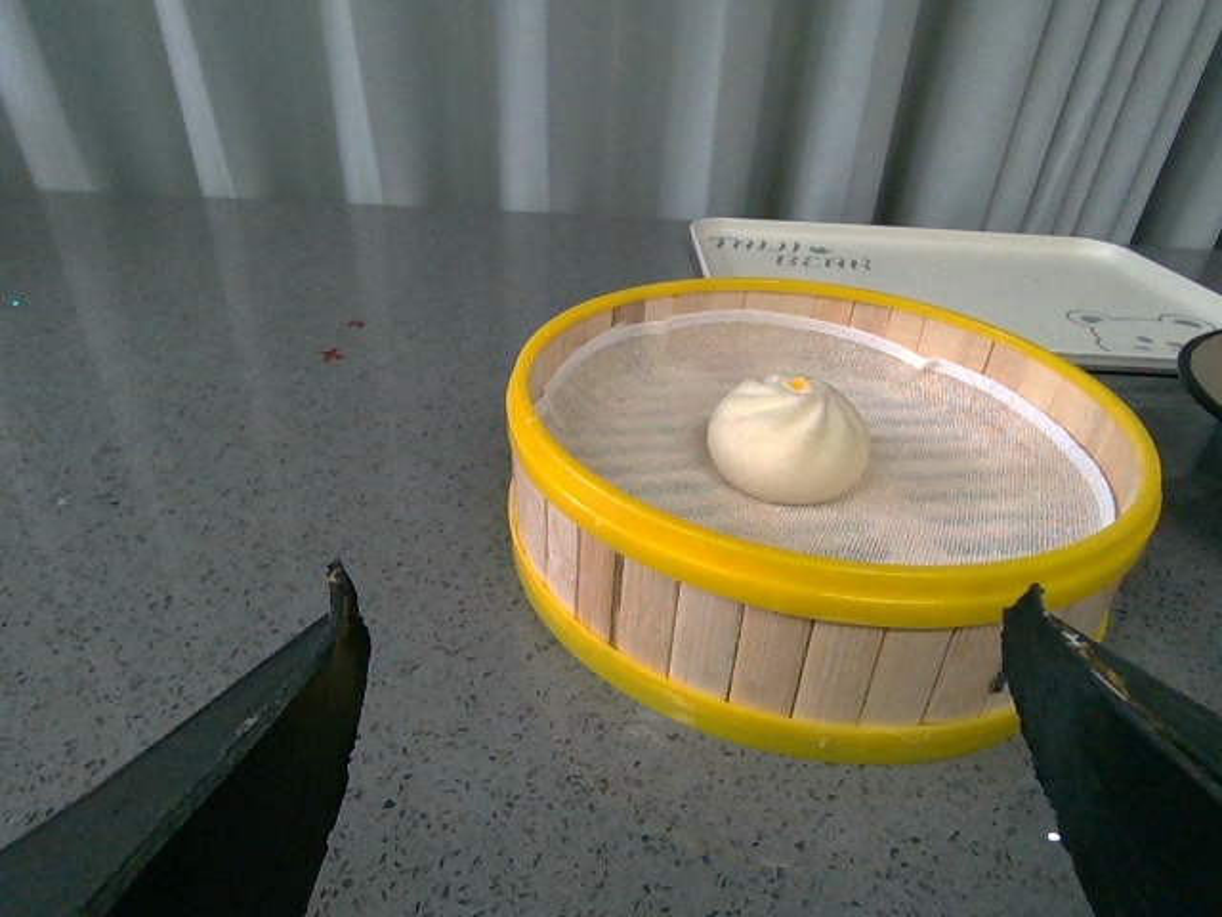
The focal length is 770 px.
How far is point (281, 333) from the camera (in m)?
0.449
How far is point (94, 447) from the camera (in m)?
0.333
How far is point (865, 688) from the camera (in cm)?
19.6
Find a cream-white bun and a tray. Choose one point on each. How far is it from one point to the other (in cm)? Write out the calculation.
Cream-white bun: pixel (787, 438), depth ≈ 25.8 cm
Tray: pixel (1093, 300), depth ≈ 57.5 cm
Difference in the image plane ≈ 32.9 cm
Depth difference = 57.5 - 25.8 = 31.7 cm
Straight-line distance = √(difference in the image plane² + depth difference²) = √(32.9² + 31.7²) = 45.7 cm
